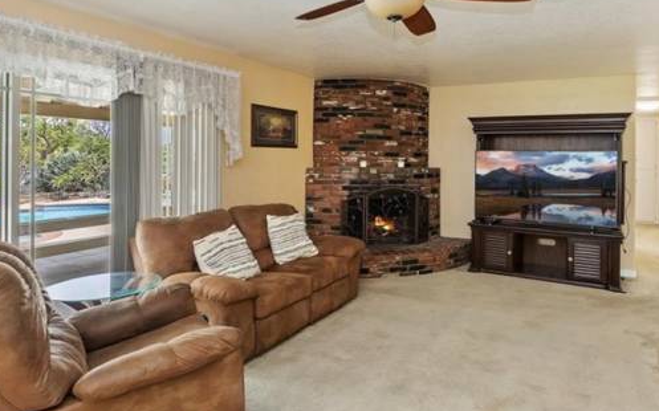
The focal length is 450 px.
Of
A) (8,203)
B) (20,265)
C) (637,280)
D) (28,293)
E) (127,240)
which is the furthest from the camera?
(637,280)

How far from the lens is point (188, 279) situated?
3.18 metres

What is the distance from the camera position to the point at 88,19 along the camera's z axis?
327cm

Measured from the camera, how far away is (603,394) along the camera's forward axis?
2.60 meters

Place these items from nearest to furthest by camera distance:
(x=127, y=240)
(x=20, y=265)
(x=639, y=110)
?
(x=20, y=265) → (x=127, y=240) → (x=639, y=110)

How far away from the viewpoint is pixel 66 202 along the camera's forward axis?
11.2 feet

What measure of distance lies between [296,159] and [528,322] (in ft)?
10.1

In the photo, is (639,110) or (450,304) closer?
(450,304)

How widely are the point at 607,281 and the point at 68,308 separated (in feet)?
16.3

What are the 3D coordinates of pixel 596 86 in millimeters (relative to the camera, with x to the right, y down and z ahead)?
(3181, -1415, 4976)

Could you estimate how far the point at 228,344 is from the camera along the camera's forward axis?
2.02m

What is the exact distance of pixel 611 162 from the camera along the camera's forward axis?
15.4 ft

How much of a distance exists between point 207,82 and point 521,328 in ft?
11.2

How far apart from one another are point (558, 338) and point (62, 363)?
3201mm

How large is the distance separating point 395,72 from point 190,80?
231 centimetres

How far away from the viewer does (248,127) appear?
4733 mm

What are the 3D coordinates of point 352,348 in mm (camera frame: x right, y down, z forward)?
(180, 1007, 3326)

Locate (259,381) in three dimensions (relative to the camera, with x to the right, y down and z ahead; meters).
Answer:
(-0.41, 1.06, 2.90)

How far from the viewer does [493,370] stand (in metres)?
2.94

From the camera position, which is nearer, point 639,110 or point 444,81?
point 444,81

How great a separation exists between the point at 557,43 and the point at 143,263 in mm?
3737

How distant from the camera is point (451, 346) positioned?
3306mm

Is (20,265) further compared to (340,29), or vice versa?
(340,29)
